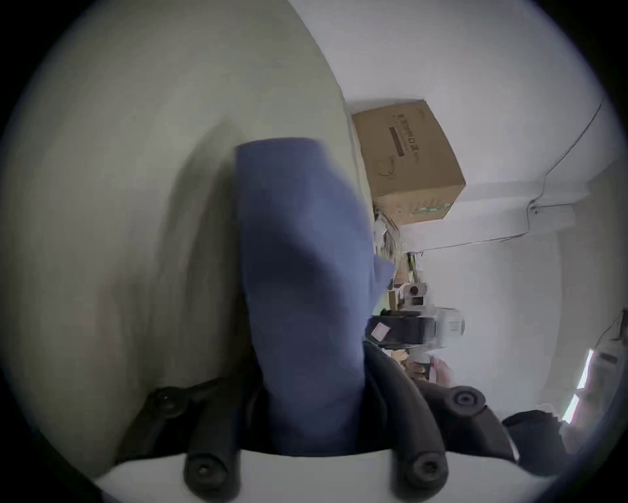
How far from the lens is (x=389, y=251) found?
0.797m

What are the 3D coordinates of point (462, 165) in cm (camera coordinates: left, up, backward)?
(-140.6, 82.0, -126.7)

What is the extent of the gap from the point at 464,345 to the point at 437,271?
55.30 inches

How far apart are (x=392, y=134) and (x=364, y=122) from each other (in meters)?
0.196

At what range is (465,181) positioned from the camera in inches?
25.25

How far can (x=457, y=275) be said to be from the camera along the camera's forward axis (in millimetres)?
2611

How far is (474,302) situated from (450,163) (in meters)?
3.036

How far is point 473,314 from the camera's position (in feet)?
7.708

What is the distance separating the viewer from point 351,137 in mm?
481

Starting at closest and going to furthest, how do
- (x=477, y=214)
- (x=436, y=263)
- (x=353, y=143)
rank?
(x=353, y=143) < (x=477, y=214) < (x=436, y=263)

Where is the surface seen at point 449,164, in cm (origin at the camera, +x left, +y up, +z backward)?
(-65.3, 42.5, -68.0)

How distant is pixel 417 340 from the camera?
191mm

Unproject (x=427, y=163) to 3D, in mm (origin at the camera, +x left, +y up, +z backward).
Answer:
(-546, 430, -728)

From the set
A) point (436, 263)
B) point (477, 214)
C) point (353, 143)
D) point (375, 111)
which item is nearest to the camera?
point (353, 143)

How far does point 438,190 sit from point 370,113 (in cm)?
61.5

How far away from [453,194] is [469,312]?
2.922 meters

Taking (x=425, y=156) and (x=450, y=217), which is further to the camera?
(x=450, y=217)

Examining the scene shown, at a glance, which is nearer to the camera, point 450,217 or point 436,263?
point 450,217

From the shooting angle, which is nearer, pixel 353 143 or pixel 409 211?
pixel 353 143

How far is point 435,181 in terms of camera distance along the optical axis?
27.84 inches

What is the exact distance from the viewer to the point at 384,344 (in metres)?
0.194

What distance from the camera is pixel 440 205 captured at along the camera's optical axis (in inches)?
34.41

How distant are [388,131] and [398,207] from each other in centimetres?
43.3
